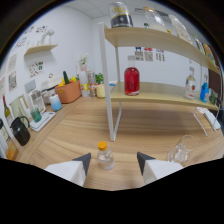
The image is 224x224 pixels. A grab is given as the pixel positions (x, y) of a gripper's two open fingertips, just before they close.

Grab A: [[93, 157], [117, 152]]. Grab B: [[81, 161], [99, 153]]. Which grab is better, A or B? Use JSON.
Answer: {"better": "A", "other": "finger_hits_object"}

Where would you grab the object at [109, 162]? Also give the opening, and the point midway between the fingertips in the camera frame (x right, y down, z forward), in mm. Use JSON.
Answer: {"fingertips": [[96, 157], [114, 149]], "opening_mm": 45, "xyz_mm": [-14, 90, 178]}

